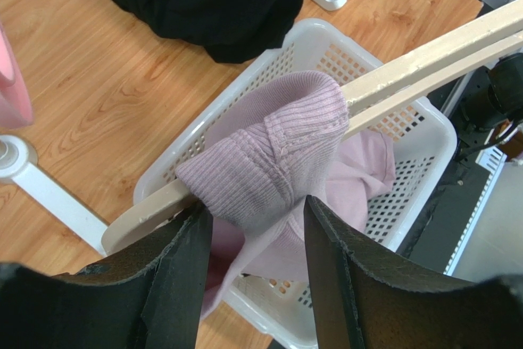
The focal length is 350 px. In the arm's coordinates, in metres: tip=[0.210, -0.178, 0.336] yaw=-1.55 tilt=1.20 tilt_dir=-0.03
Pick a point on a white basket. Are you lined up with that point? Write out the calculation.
White basket: at (346, 60)
Where the gripper would land if lowered straight down: (258, 204)
Gap right in the image ≈ 0.153 m
Gap up in the image ≈ 0.256 m
Image right, in the arm's axes = (cos(yaw), sin(yaw)) = (cos(-1.55), sin(-1.55)) = (0.021, -1.000)
Image up, in the arm's axes = (-sin(yaw), cos(yaw)) = (1.000, 0.021)
Move = gap right × image right + gap up × image up = 0.153 × (0.021, -1.000) + 0.256 × (1.000, 0.021) = (0.259, -0.148) m
Goal = tip + move = (0.210, -0.178) + (0.259, -0.148) = (0.469, -0.326) m
Length of the move = √(0.259² + (-0.148)²) = 0.298 m
Lined up (within 0.02 m)? 0.298 ≥ 0.02, so no
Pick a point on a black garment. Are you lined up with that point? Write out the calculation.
Black garment: at (225, 7)
Where the gripper would land if lowered straight down: (258, 204)
Gap right in the image ≈ -0.017 m
Gap up in the image ≈ 0.271 m
Image right, in the arm's axes = (cos(yaw), sin(yaw)) = (cos(-1.55), sin(-1.55)) = (0.021, -1.000)
Image up, in the arm's axes = (-sin(yaw), cos(yaw)) = (1.000, 0.021)
Move = gap right × image right + gap up × image up = -0.017 × (0.021, -1.000) + 0.271 × (1.000, 0.021) = (0.271, 0.023) m
Goal = tip + move = (0.210, -0.178) + (0.271, 0.023) = (0.481, -0.155) m
Length of the move = √(0.271² + 0.023²) = 0.272 m
Lined up (within 0.02 m)? 0.272 ≥ 0.02, so no
